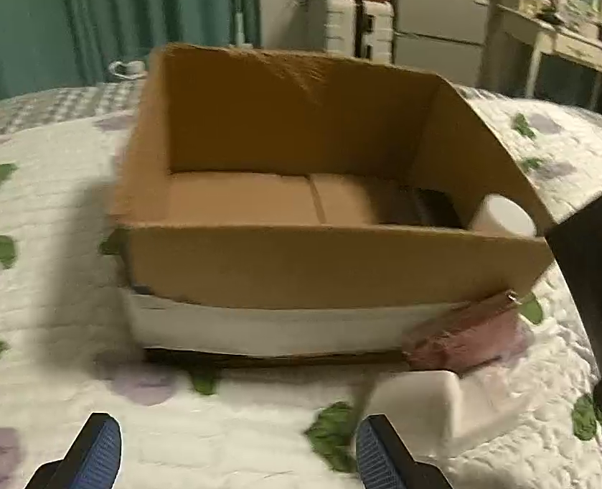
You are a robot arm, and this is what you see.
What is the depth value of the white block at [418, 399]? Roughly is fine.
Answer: 21 centimetres.
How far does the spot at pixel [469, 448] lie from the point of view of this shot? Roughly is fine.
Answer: 21 centimetres.
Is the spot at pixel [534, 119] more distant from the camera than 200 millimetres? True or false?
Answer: True.
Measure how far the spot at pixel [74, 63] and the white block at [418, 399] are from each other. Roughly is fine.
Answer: 227 centimetres.
